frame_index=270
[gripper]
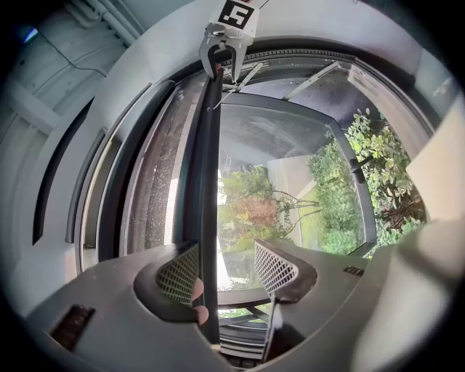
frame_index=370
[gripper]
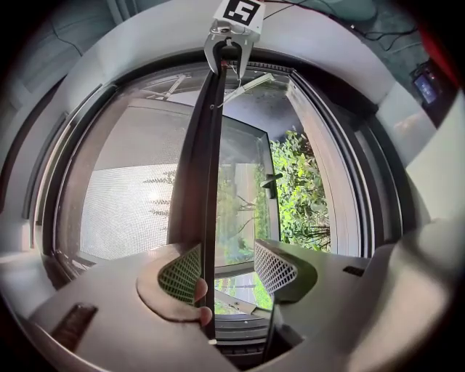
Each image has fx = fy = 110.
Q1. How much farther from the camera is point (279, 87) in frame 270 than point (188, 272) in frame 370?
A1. 29.4 cm

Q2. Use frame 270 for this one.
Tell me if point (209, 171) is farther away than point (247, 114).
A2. no

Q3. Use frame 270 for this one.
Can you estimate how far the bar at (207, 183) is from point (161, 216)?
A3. ~17.9 cm

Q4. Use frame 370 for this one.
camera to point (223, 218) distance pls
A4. ~40.1 cm

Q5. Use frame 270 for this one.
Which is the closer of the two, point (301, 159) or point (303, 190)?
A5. point (303, 190)

